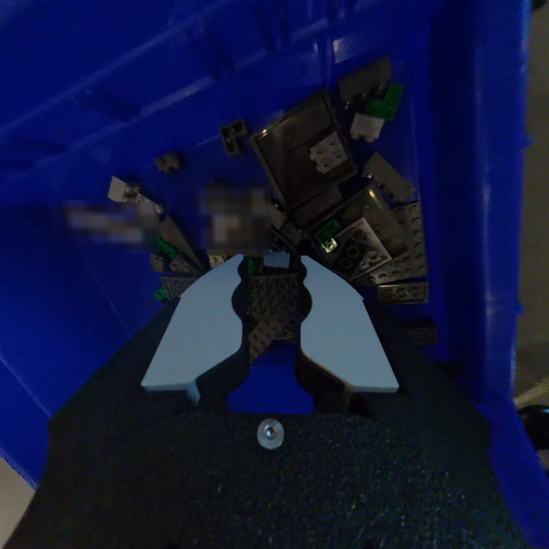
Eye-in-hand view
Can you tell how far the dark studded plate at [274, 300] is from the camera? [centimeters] 16.1cm
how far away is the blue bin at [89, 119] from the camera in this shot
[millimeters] 101mm
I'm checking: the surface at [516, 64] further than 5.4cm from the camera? yes
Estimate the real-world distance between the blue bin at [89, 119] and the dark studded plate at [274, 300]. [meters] 0.133m
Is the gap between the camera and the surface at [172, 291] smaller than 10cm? no
